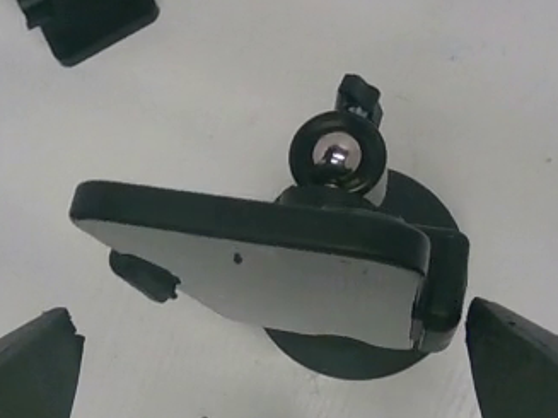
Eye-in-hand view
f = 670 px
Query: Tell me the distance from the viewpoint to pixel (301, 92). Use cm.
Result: ~38.2 cm
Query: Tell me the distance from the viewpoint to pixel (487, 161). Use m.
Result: ~0.357 m
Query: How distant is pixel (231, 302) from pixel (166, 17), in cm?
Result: ~26.1 cm
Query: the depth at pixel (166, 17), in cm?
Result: ~40.8 cm
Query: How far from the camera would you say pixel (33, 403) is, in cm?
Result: ~11.9 cm
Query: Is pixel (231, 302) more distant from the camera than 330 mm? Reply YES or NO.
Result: NO
